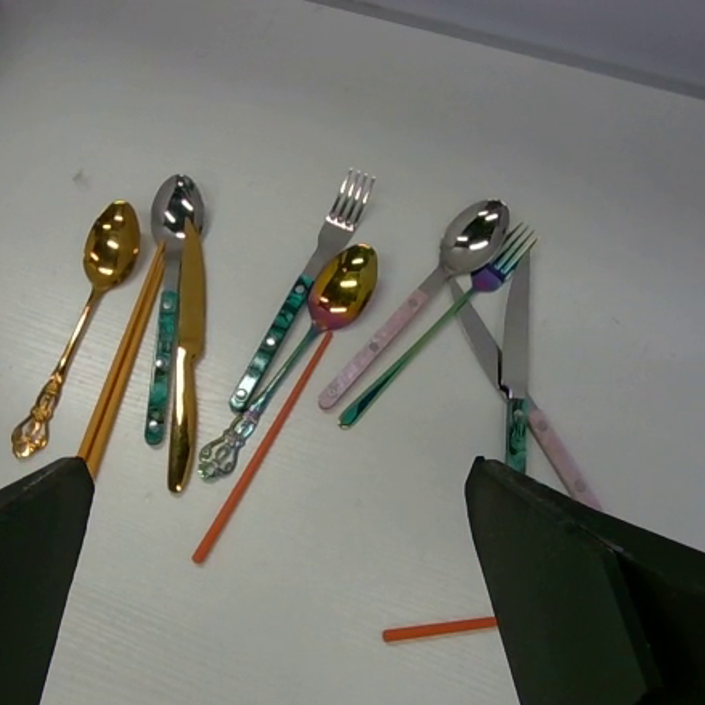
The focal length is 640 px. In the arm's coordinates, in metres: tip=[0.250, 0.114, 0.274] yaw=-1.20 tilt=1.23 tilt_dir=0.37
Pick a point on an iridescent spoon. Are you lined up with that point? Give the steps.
Iridescent spoon: at (346, 285)
Spot straight below the gripper: (284, 575)
Offset right in the picture ≈ 0.045 m
Offset up in the picture ≈ 0.195 m
Picture right, in the arm's axes = (cos(yaw), sin(yaw)) = (cos(-1.20), sin(-1.20)) = (0.362, -0.932)
Picture up, in the arm's axes = (-sin(yaw), cos(yaw)) = (0.932, 0.362)
Move = offset right × picture right + offset up × picture up = 0.045 × (0.362, -0.932) + 0.195 × (0.932, 0.362) = (0.198, 0.029) m
Target = tip + move = (0.250, 0.114) + (0.198, 0.029) = (0.448, 0.143) m
Distance to move = √(0.198² + 0.029²) = 0.200 m
Lined up (within 0.02 m)? 0.200 ≥ 0.02, so no
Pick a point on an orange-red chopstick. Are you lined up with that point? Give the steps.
Orange-red chopstick: at (244, 480)
Spot straight below the gripper: (284, 575)
Offset right in the picture ≈ -0.026 m
Offset up in the picture ≈ 0.060 m
Picture right, in the arm's axes = (cos(yaw), sin(yaw)) = (cos(-1.20), sin(-1.20)) = (0.362, -0.932)
Picture up, in the arm's axes = (-sin(yaw), cos(yaw)) = (0.932, 0.362)
Move = offset right × picture right + offset up × picture up = -0.026 × (0.362, -0.932) + 0.060 × (0.932, 0.362) = (0.047, 0.046) m
Target = tip + move = (0.250, 0.114) + (0.047, 0.046) = (0.297, 0.160) m
Distance to move = √(0.047² + 0.046²) = 0.066 m
Lined up (within 0.02 m)? 0.066 ≥ 0.02, so no
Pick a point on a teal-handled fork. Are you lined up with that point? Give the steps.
Teal-handled fork: at (492, 277)
Spot straight below the gripper: (284, 575)
Offset right in the picture ≈ 0.157 m
Offset up in the picture ≈ 0.215 m
Picture right, in the arm's axes = (cos(yaw), sin(yaw)) = (cos(-1.20), sin(-1.20)) = (0.362, -0.932)
Picture up, in the arm's axes = (-sin(yaw), cos(yaw)) = (0.932, 0.362)
Move = offset right × picture right + offset up × picture up = 0.157 × (0.362, -0.932) + 0.215 × (0.932, 0.362) = (0.257, -0.068) m
Target = tip + move = (0.250, 0.114) + (0.257, -0.068) = (0.507, 0.046) m
Distance to move = √(0.257² + (-0.068)²) = 0.266 m
Lined up (within 0.02 m)? 0.266 ≥ 0.02, so no
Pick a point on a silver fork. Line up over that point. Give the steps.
Silver fork: at (346, 215)
Spot straight below the gripper: (284, 575)
Offset right in the picture ≈ 0.050 m
Offset up in the picture ≈ 0.272 m
Picture right, in the arm's axes = (cos(yaw), sin(yaw)) = (cos(-1.20), sin(-1.20)) = (0.362, -0.932)
Picture up, in the arm's axes = (-sin(yaw), cos(yaw)) = (0.932, 0.362)
Move = offset right × picture right + offset up × picture up = 0.050 × (0.362, -0.932) + 0.272 × (0.932, 0.362) = (0.272, 0.052) m
Target = tip + move = (0.250, 0.114) + (0.272, 0.052) = (0.522, 0.166) m
Distance to move = √(0.272² + 0.052²) = 0.277 m
Lined up already (within 0.02 m)? 0.277 ≥ 0.02, so no
